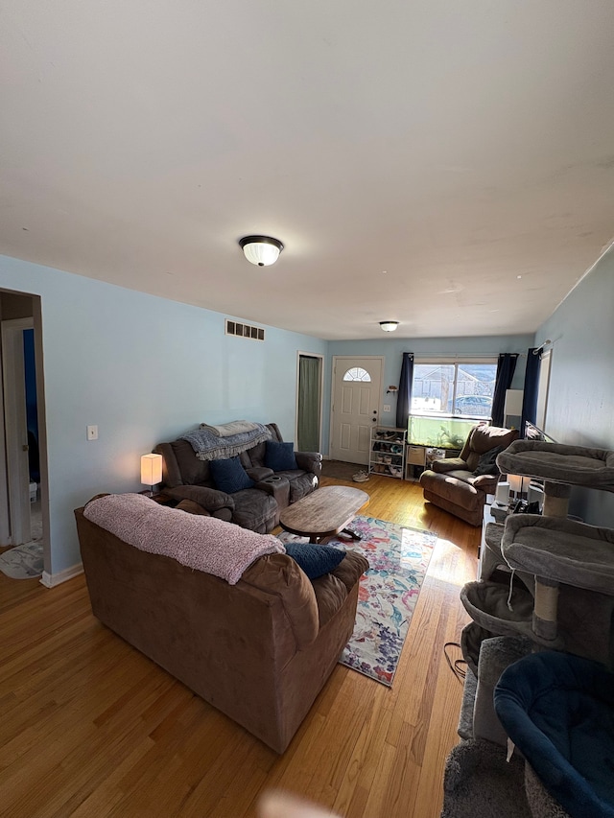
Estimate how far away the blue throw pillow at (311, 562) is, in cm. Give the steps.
Edge pixels: (284, 548), (346, 554)
Real span ≈ 33.0 cm
Apparent span = √((346 - 284)² + (554 - 548)²) = 62 px
Focal length ≈ 330 px
Depth = focal length × real span / apparent span = 330 × 33.0 / 62 = 175.6 cm
